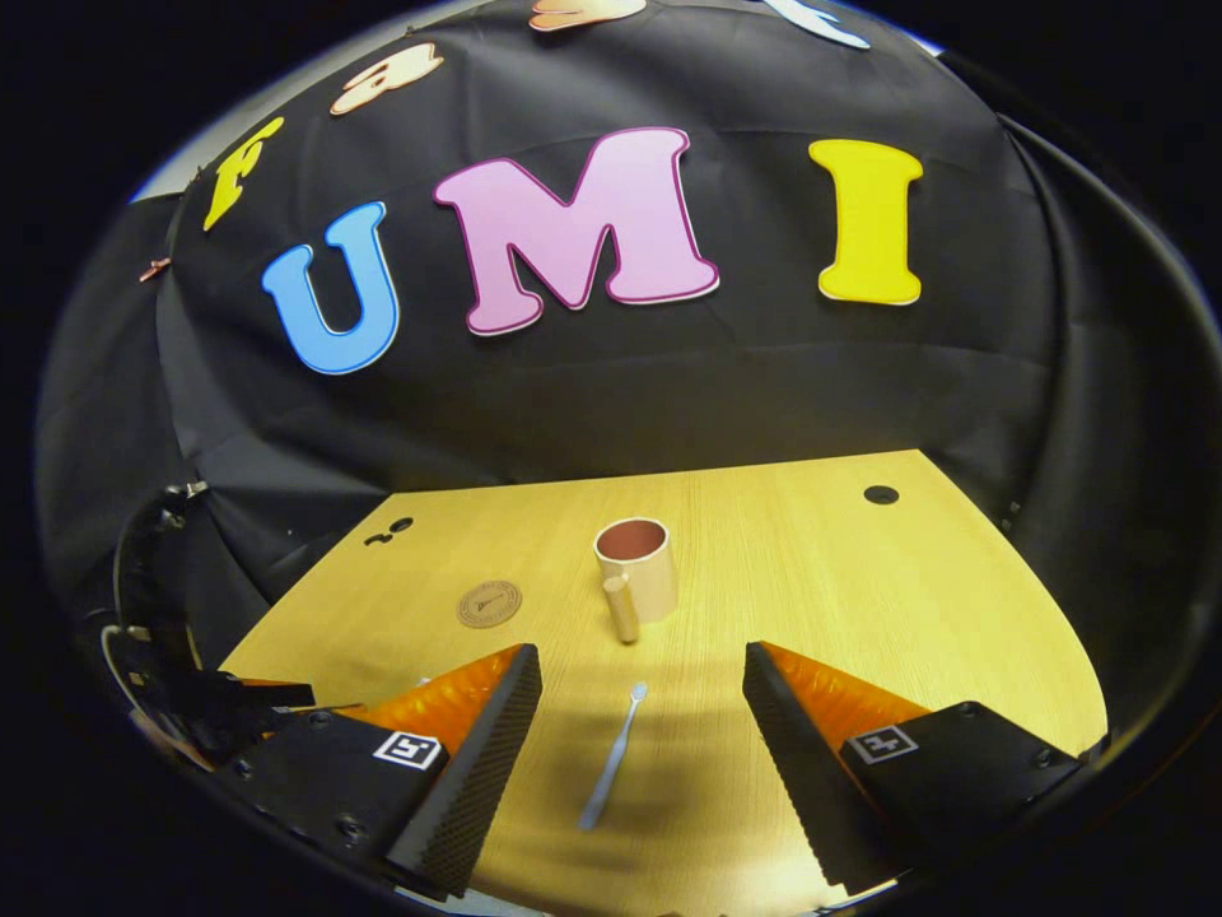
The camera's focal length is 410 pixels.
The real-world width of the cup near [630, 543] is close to 7 centimeters.
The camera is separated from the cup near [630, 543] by 43 centimeters.
